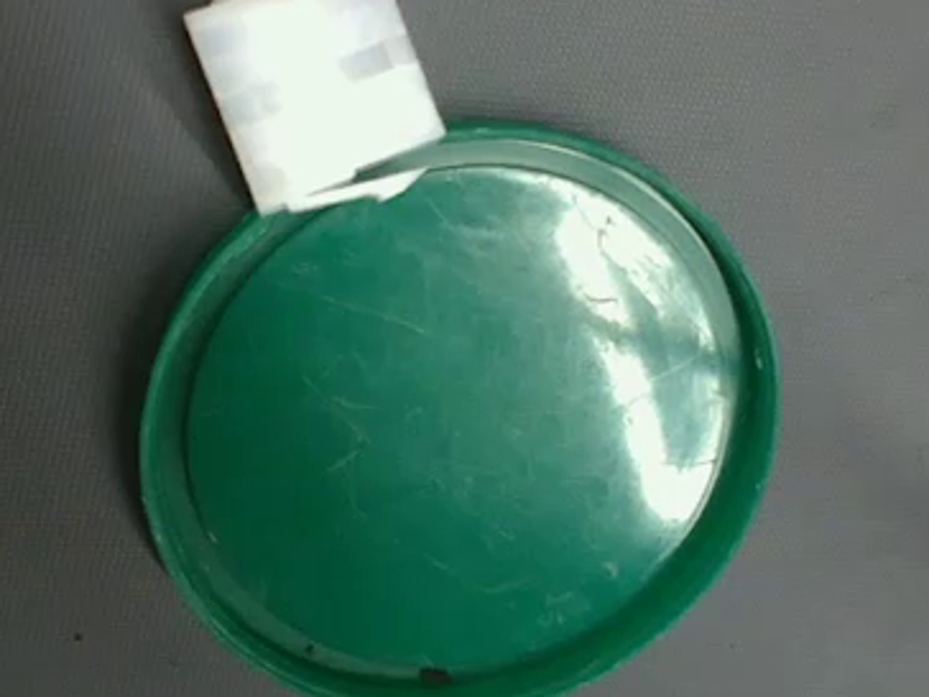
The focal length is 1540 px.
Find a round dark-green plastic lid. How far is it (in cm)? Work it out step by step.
Position in the image: (460, 425)
Edge pixels: (163, 560), (758, 301)
Size in the image = √((758 − 163)² + (560 − 301)²) = 649 px
Physical size ≈ 8.8 cm
Distance from the camera = focal length × physical size ÷ size in the image = 1540 × 8.8 ÷ 649 = 20.9 cm
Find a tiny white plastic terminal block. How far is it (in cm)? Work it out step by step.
Position in the image: (312, 70)
Edge pixels: (224, 118), (412, 47)
Size in the image = √((412 − 224)² + (118 − 47)²) = 201 px
Physical size ≈ 2.4 cm
Distance from the camera = focal length × physical size ÷ size in the image = 1540 × 2.4 ÷ 201 = 18.4 cm
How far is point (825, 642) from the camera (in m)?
0.25
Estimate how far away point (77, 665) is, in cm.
22.0
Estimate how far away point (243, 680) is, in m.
0.23
